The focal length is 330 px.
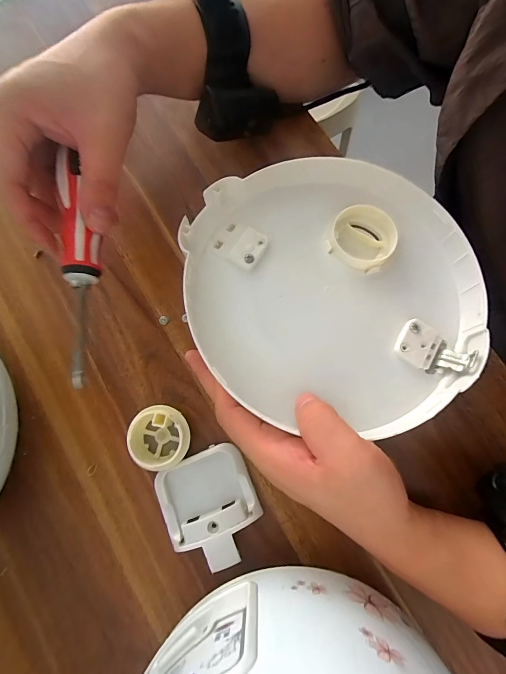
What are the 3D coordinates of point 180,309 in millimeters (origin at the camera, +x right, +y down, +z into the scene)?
(-63, -24, 288)

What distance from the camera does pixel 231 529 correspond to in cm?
23.9

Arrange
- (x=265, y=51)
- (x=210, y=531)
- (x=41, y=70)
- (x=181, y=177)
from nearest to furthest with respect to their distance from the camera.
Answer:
(x=41, y=70) < (x=210, y=531) < (x=265, y=51) < (x=181, y=177)

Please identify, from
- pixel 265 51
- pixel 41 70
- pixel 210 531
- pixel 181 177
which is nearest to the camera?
pixel 41 70

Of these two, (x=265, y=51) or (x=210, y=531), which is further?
(x=265, y=51)

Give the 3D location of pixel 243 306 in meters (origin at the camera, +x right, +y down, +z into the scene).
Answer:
(-0.007, -0.022, 0.240)

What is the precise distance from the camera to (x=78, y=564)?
10.13 inches

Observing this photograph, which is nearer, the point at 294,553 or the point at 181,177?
the point at 294,553

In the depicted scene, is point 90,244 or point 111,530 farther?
point 111,530

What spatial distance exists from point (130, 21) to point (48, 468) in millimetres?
326

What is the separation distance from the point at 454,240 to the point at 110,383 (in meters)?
0.293

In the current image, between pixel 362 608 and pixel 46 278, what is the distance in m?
0.339

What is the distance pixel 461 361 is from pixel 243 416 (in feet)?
0.509

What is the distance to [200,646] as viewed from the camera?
16.8cm

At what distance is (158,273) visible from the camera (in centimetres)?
29.6

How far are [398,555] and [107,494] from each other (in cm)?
21.2

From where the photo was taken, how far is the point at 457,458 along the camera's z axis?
264 mm

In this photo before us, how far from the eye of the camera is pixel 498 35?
0.180m

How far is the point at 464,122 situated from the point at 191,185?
216 millimetres

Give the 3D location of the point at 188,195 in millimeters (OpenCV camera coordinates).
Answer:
(-60, -132, 308)

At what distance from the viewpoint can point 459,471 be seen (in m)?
0.262

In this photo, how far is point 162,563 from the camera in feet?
0.828

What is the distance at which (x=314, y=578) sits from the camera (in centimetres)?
20.9
